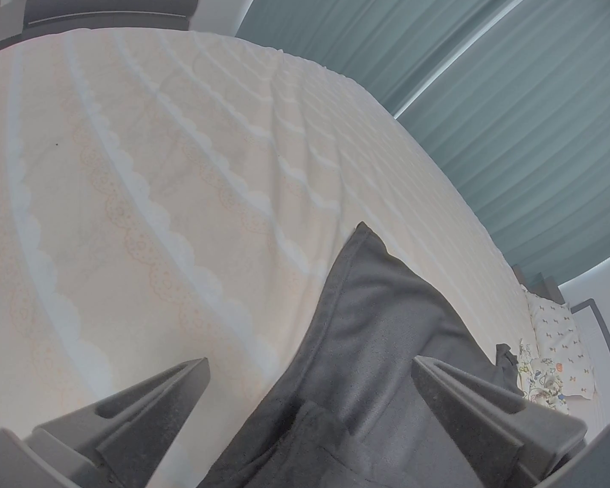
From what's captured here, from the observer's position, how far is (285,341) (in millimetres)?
135

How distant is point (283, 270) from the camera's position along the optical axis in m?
0.165

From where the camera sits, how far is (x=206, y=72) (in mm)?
272

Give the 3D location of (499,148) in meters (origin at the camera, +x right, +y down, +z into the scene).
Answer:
(1.198, -0.611, 1.029)

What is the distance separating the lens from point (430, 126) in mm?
1199

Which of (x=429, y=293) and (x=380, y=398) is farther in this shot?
(x=429, y=293)

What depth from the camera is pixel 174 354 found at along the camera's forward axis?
0.319 ft

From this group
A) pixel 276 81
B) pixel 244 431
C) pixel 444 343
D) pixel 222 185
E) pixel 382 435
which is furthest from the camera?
pixel 276 81

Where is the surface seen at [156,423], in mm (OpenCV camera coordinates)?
(-47, 55, 48)

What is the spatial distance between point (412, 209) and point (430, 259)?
11.5cm

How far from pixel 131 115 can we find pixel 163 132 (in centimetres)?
3.9

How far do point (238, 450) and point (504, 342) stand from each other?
2.045 ft

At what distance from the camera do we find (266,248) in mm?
165

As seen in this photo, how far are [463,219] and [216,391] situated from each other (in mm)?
900

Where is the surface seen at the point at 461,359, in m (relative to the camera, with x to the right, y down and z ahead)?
(0.209, 0.153, 0.233)

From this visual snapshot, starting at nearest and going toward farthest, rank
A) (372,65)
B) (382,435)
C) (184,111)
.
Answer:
1. (382,435)
2. (184,111)
3. (372,65)

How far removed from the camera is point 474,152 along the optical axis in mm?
1127

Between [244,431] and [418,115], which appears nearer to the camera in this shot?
[244,431]

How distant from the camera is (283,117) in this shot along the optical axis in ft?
0.987

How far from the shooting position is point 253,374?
114mm

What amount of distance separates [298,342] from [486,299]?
21.33 inches

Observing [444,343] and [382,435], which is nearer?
[382,435]

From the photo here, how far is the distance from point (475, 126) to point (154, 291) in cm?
165.3
